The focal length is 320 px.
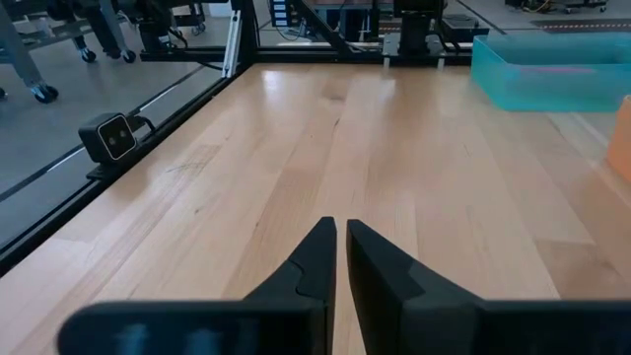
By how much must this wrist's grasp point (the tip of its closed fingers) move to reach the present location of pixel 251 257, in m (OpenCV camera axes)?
(-0.062, 0.048, 0.154)

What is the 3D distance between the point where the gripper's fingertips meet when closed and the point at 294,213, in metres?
0.199

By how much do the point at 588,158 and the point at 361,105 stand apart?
0.292 metres

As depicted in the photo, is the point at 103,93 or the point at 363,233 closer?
the point at 363,233

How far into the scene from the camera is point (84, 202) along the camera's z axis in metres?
0.338

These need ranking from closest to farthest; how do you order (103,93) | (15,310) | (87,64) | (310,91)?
(15,310) → (310,91) → (103,93) → (87,64)

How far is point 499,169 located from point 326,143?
7.87 inches

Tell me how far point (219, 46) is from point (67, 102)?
3071 millimetres

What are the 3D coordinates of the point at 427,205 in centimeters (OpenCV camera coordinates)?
(10.8, 2.7, 30.6)

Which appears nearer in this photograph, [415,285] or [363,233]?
[415,285]

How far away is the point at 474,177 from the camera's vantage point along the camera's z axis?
0.337 m

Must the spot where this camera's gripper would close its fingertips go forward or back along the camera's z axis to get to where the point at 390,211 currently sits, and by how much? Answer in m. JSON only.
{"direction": "forward", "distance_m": 0.192}

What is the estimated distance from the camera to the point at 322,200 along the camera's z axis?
1.049 feet

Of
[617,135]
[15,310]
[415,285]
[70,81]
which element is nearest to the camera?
[415,285]

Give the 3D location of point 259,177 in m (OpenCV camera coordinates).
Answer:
(-0.061, 0.001, 0.357)

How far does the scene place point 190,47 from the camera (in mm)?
818

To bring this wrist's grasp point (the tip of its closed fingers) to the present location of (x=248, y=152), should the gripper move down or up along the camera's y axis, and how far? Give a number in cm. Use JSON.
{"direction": "up", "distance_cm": 4.9}

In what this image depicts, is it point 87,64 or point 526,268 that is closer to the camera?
point 526,268

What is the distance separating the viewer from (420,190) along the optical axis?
32.4 cm

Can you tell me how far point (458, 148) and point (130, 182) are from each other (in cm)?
38.7

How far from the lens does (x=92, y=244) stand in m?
0.285

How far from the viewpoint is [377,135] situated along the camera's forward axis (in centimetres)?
42.3

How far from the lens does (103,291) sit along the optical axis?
0.244m

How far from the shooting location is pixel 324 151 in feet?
1.300

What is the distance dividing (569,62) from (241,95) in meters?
0.597

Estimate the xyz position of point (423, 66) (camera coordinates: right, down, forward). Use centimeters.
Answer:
(22.0, -22.4, 64.7)

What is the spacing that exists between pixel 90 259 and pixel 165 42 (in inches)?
27.07
